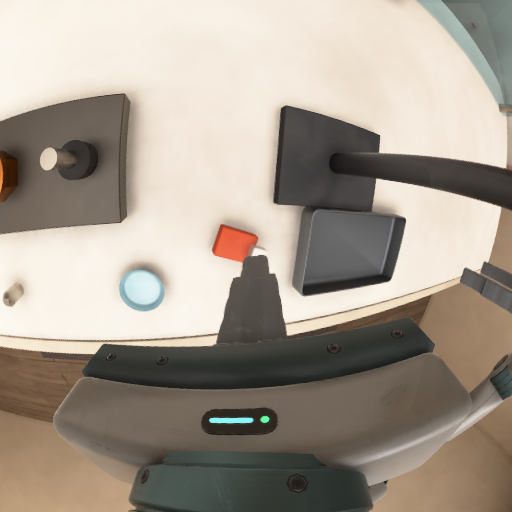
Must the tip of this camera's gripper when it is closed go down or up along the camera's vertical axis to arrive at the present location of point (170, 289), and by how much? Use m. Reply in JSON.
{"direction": "down", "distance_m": 0.031}

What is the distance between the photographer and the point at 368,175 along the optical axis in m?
0.210

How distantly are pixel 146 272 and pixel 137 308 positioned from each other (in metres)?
0.049

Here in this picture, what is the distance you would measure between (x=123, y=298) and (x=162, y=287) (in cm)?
5.2

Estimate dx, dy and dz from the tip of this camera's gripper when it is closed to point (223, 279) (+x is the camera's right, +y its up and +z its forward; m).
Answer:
(-0.042, -0.019, 0.080)

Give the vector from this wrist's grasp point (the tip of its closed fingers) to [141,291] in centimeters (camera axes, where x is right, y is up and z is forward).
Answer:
(-13.9, -3.2, 4.2)

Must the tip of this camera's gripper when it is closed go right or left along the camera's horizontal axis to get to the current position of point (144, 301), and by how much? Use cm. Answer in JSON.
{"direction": "left", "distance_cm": 13.8}

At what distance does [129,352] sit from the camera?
2.93 inches

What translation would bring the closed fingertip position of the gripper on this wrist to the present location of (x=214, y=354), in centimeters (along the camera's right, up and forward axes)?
(-1.5, -2.3, -13.6)

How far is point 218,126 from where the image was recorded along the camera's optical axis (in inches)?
8.67

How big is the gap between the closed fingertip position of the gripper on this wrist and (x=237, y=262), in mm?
82

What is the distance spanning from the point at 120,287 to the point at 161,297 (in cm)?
5.2

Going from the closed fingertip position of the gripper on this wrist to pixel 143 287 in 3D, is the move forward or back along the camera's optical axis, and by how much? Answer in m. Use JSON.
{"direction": "forward", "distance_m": 0.042}

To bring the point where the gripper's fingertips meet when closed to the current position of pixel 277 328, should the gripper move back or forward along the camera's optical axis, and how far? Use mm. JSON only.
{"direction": "back", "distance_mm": 109}

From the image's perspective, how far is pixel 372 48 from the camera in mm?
226

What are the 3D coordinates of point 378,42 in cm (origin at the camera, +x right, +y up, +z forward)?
(20.6, 35.9, 22.3)

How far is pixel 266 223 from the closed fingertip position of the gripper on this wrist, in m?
0.089

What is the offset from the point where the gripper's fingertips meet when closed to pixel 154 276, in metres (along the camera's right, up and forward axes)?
(-0.119, -0.013, 0.040)

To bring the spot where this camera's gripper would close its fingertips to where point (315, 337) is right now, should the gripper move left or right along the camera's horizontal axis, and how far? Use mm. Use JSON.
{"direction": "right", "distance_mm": 20}

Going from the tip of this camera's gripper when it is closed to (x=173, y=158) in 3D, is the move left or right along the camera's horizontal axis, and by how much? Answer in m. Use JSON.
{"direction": "left", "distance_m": 0.089}
